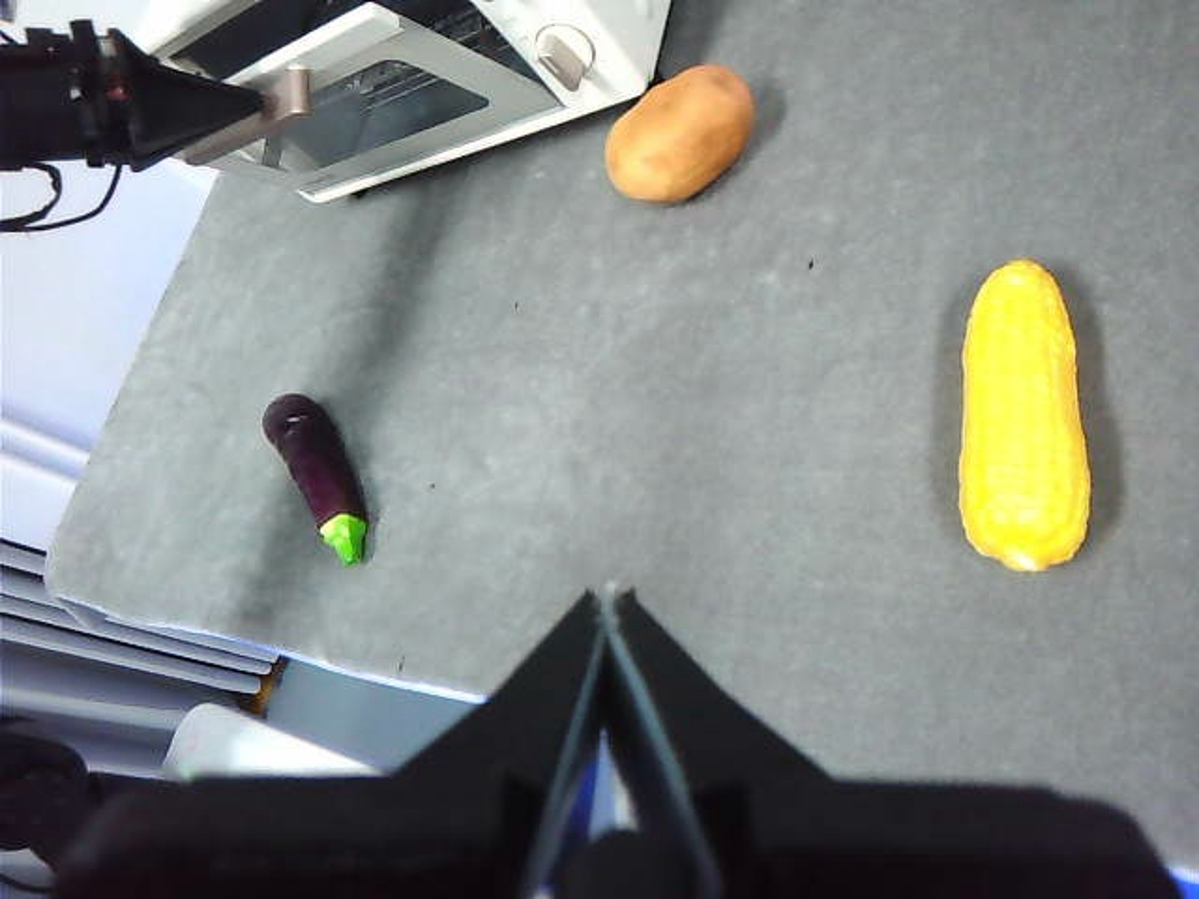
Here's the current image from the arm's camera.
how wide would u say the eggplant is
It's about 3.8 cm across.
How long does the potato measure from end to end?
Best guess, 9.3 cm.
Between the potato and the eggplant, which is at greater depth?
The eggplant sits farther back.
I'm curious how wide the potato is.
Around 6.3 cm across.
